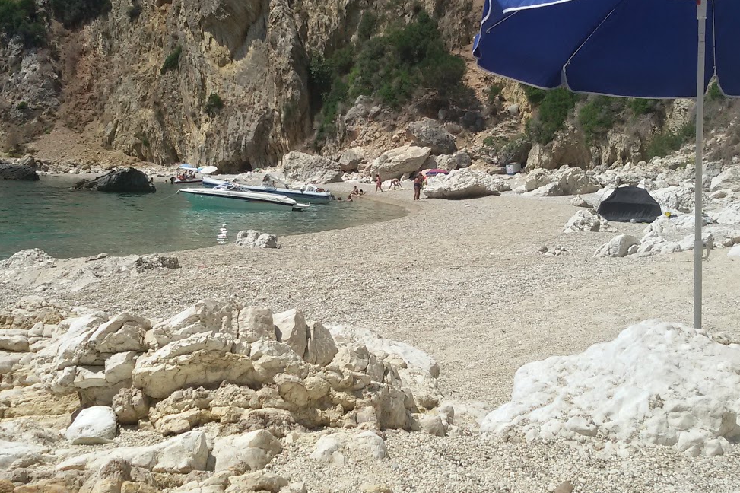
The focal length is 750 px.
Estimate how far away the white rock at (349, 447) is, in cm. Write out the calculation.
Opposite edges: (310, 455), (385, 445)
Real span ~ 30.8 cm
Span in the image = sqrt((385 - 310)**2 + (455 - 445)**2) = 76 px
Distance from the camera = focal length * real span / span in the image = 750 * 30.8 / 76 = 303.9 cm
